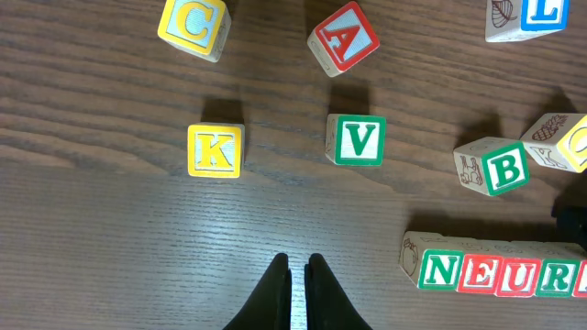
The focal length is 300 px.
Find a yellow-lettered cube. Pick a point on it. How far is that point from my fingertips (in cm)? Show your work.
Where the fingertips would meet: pixel (292, 270), depth ≈ 9.5 cm
Yellow-lettered cube: pixel (215, 138), depth ≈ 17.1 cm
Forward = object depth - fingertip depth = 17.1 - 9.5 = 7.6 cm
Right of the fingertips ≈ -4.5 cm
Down from the fingertips ≈ -4.9 cm
Total distance = sqrt(forward^2 + right^2 + down^2) = sqrt(7.6^2 + (-4.5)^2 + (-4.9)^2) = 10.1 cm
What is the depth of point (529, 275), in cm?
21.0
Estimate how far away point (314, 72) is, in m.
0.199
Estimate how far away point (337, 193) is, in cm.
21.7
